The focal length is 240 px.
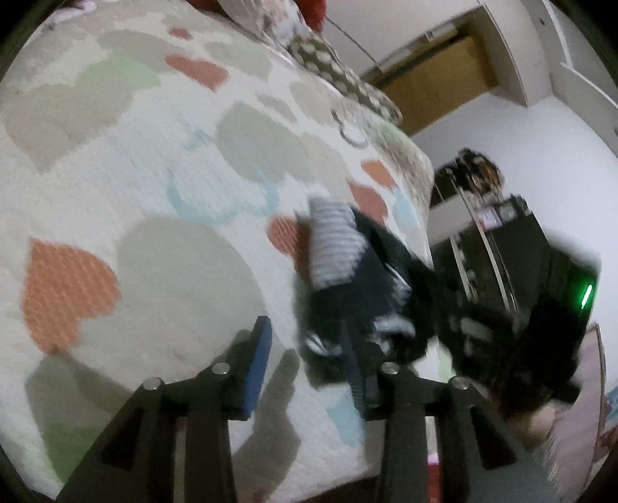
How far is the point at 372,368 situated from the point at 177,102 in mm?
243

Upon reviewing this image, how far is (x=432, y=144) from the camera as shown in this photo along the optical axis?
2.391 meters

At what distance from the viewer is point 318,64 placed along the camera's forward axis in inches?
18.80

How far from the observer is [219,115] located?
0.611 feet

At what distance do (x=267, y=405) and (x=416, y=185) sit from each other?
58.0 cm

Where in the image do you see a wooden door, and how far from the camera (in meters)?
(436, 77), 1.771 meters

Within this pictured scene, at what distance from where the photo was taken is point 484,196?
152.6 cm

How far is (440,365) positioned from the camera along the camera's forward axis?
1.038 ft

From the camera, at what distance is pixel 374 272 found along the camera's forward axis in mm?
165

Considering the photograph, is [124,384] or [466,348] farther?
[466,348]

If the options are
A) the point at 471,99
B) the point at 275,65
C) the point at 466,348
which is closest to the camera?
the point at 466,348

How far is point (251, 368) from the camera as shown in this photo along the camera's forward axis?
0.274 ft

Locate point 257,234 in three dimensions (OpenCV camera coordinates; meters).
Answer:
(-0.036, -0.019, 0.168)

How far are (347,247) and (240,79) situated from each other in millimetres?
274

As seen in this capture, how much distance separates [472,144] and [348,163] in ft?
8.716

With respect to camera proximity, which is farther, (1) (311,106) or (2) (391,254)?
(1) (311,106)

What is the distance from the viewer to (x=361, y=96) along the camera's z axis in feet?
1.841

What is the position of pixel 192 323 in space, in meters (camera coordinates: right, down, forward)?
(-0.060, 0.033, 0.113)
